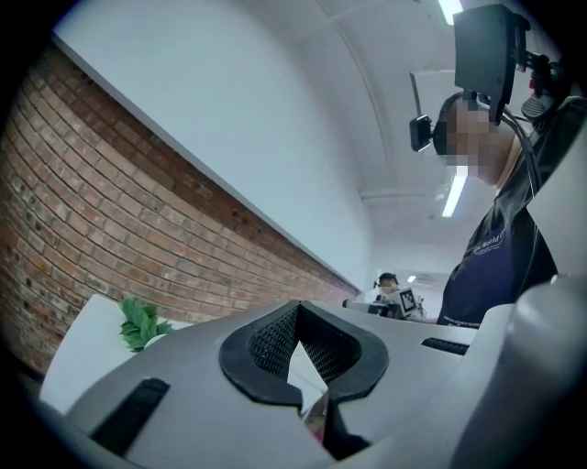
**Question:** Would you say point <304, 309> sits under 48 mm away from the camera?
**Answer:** No

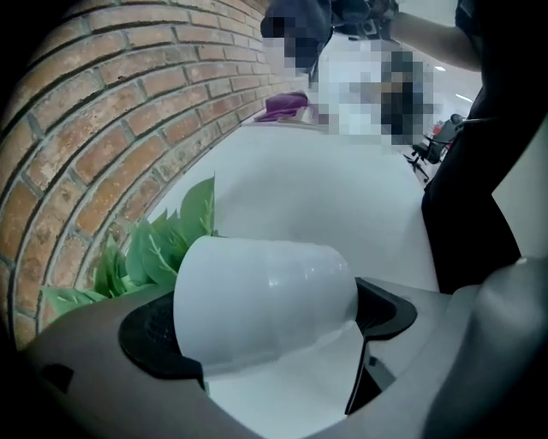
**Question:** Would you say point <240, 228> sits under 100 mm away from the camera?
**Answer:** No

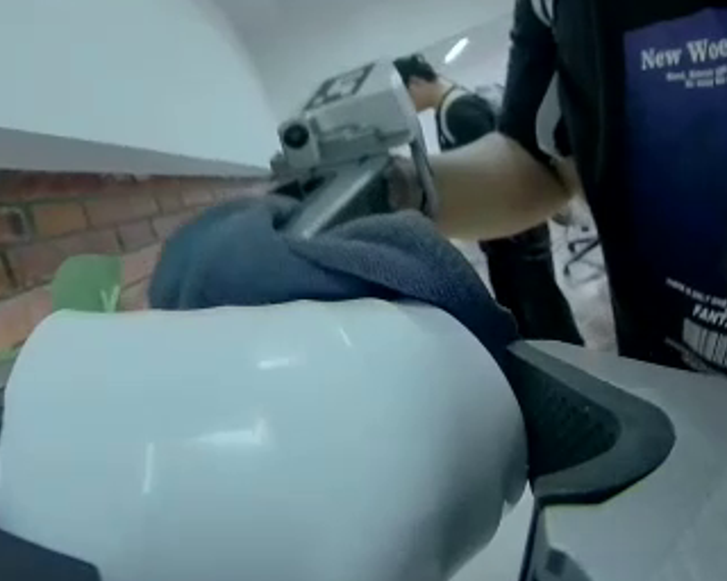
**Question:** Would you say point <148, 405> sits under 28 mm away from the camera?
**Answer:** No

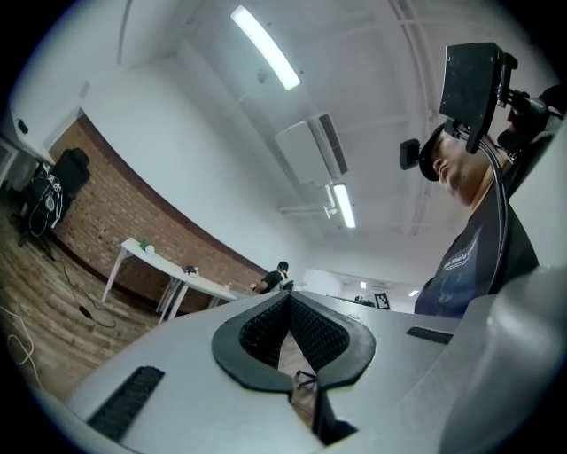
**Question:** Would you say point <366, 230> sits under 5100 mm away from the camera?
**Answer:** Yes

